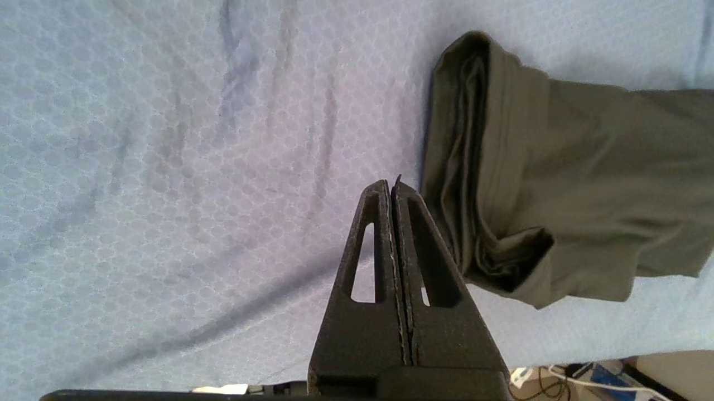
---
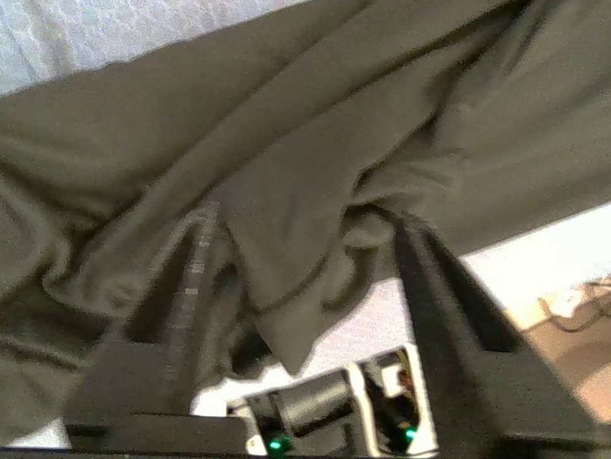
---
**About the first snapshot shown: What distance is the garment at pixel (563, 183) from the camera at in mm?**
Around 260 mm.

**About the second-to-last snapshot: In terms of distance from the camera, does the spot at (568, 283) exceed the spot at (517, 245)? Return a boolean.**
True

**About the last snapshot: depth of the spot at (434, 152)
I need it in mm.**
Around 182 mm.

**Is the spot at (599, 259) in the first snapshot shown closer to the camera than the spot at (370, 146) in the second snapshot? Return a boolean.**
False

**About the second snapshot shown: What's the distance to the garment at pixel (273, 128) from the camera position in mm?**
Around 162 mm.

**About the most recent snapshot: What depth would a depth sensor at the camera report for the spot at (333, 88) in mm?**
Around 166 mm.

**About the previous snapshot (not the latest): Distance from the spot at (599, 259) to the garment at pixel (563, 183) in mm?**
Around 72 mm.

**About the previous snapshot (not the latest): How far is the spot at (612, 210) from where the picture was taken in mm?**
Around 278 mm.

